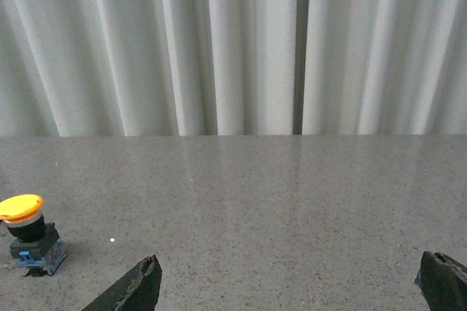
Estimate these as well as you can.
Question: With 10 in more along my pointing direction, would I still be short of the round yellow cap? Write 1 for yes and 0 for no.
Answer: 0

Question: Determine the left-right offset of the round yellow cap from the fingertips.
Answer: In the left-right direction, the round yellow cap is displaced from the claw by 8.7 in left.

